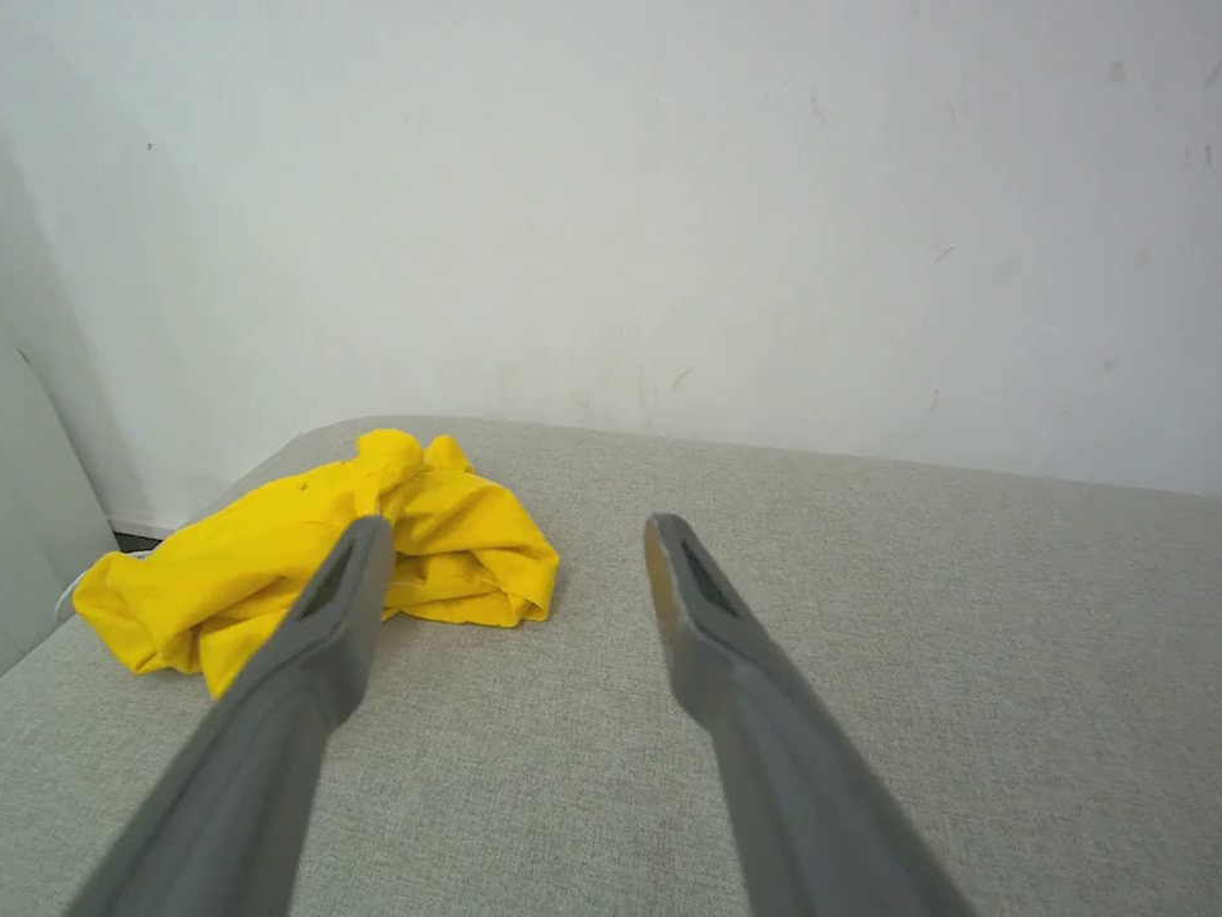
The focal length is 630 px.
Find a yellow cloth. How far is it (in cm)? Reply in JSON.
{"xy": [183, 606], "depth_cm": 25.7}
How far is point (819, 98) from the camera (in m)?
0.49
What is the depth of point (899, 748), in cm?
23.5
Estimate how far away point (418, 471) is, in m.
0.32
